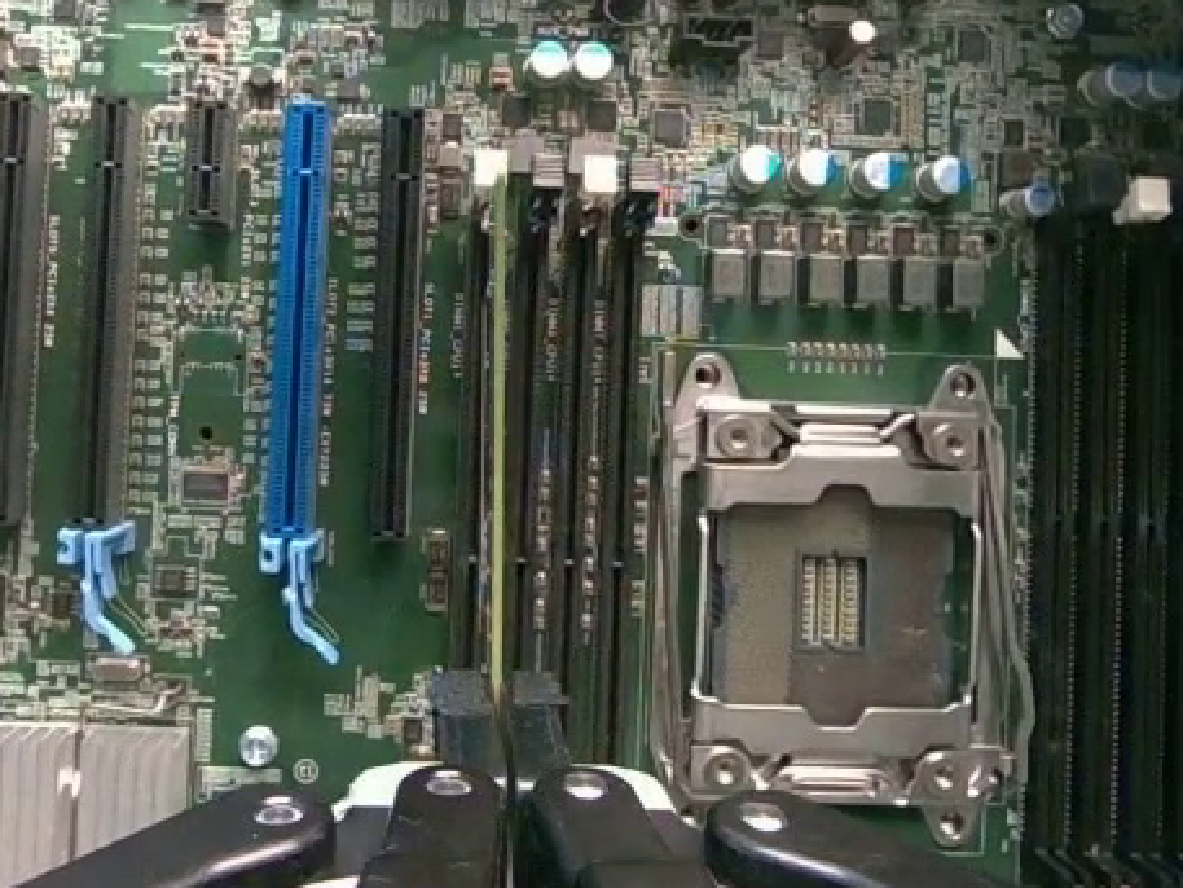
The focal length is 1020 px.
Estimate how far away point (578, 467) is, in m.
0.218
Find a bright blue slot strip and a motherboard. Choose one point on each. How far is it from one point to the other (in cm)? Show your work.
Bright blue slot strip: at (288, 542), depth ≈ 20.9 cm
Motherboard: at (330, 317), depth ≈ 22.1 cm
Gap in the image plane ≈ 4.7 cm
Depth gap = 22.1 - 20.9 = 1.2 cm
Straight-line distance = √(gap in the image plane² + depth gap²) = √(4.7² + 1.2²) = 4.9 cm
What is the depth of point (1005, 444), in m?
0.222
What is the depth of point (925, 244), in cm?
22.3
